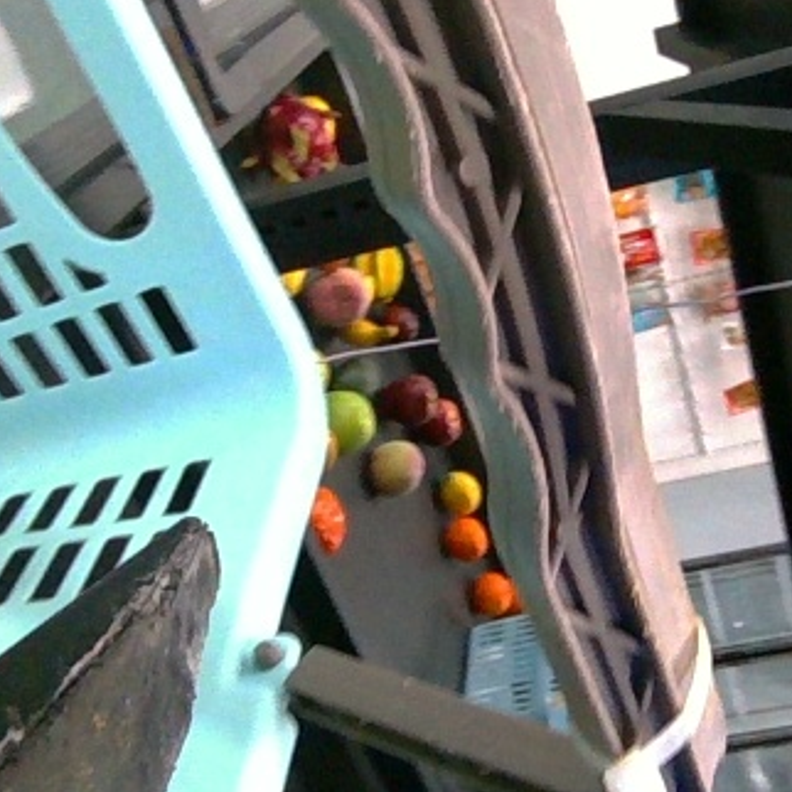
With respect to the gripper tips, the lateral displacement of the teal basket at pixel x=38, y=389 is 0.167 m to the left.
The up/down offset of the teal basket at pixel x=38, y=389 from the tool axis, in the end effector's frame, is 0.103 m down.
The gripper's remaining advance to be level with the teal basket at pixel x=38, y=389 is 0.199 m.
